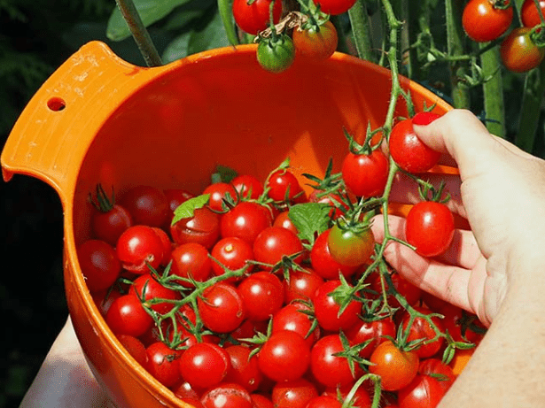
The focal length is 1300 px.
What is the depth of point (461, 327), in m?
0.696
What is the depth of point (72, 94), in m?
0.677
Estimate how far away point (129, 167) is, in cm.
73.0
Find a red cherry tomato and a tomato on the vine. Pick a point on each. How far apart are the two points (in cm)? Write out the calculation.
Red cherry tomato: pixel (430, 227), depth ≈ 64.8 cm
Tomato on the vine: pixel (411, 148), depth ≈ 64.3 cm
Offset across the image ≈ 4.1 cm
Depth offset = 64.8 - 64.3 = 0.5 cm
Straight-line distance = √(offset across the image² + depth offset²) = √(4.1² + 0.5²) = 4.1 cm
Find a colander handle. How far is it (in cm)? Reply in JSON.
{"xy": [70, 114], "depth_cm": 67.0}
